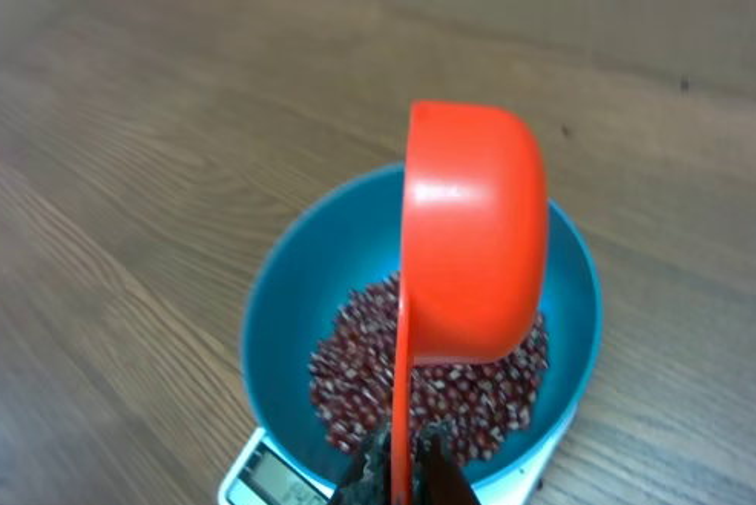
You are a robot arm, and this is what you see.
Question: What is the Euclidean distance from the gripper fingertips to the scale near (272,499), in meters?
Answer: About 0.230 meters.

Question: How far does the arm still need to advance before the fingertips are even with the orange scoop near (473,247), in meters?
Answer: About 0.015 meters.

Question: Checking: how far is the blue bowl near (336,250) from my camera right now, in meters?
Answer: About 0.289 meters.

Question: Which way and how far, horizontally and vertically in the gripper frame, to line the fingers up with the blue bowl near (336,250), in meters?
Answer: Left: 0.047 meters, down: 0.037 meters.

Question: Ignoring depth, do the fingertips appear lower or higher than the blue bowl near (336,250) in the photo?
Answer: Lower.

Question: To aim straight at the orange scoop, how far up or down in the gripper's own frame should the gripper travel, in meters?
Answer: Up: 0.037 meters.

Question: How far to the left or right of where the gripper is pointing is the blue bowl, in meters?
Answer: Left: 0.047 meters.

